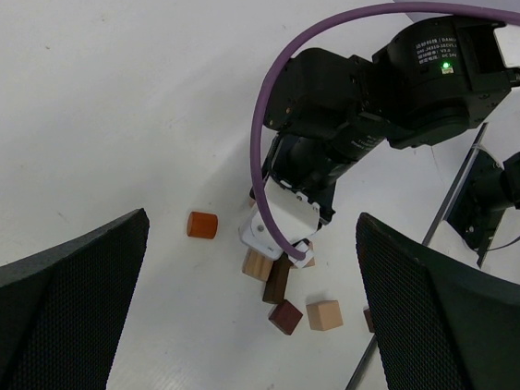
What's the dark red cube at <286, 316>'s width? Roughly is fine. Write numbers in words.
Thirty-three millimetres.
In this image, is the tan cube at <325, 318> narrower than 27 millimetres?
No.
Please determine how far apart the tan cube at <325, 318> and the dark red cube at <286, 316> are. Roughly is fine. Write numbers in words.
Forty-seven millimetres.
